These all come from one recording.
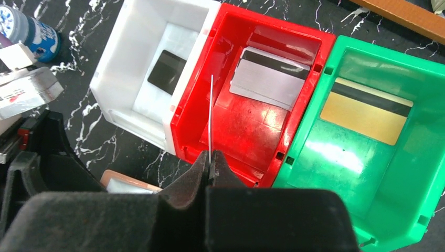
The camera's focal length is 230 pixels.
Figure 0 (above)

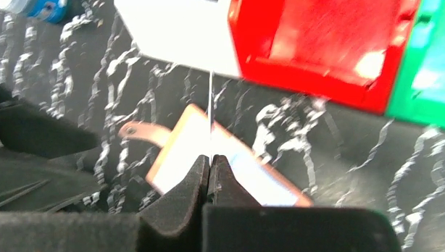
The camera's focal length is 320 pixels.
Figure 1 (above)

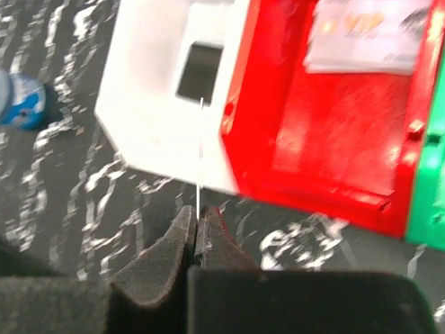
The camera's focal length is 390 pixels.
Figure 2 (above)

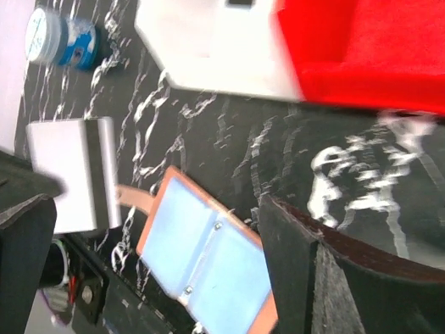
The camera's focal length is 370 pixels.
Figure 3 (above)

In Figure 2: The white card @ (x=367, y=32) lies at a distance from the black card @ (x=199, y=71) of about 5.9 in.
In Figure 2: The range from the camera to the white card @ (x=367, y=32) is 11.2 in.
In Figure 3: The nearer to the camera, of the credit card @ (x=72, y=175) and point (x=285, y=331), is point (x=285, y=331).
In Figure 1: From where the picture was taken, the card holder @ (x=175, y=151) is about 13.4 in away.
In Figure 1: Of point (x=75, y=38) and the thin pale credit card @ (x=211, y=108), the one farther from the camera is point (x=75, y=38).
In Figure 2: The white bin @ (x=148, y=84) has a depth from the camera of 13.7 in.
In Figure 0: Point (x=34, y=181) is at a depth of 6.9 in.
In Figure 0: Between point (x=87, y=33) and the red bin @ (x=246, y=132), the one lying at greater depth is point (x=87, y=33).
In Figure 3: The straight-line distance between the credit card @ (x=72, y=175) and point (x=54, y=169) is 0.5 in.
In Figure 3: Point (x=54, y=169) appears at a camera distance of 9.5 in.
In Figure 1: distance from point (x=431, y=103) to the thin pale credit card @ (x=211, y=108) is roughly 7.7 in
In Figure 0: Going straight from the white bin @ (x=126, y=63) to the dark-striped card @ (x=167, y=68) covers 2.2 in.
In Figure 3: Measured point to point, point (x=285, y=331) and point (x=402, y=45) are 7.3 in apart.
